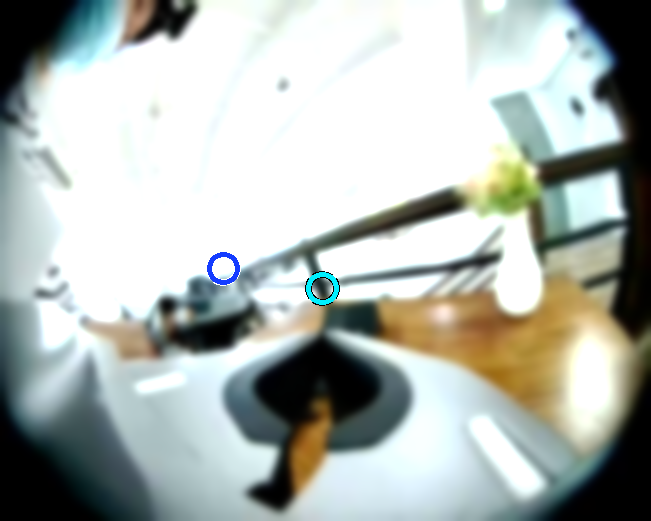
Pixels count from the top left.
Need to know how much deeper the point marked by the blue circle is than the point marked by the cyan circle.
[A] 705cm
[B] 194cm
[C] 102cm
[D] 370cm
D
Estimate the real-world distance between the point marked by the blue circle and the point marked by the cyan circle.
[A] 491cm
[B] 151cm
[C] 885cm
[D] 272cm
A
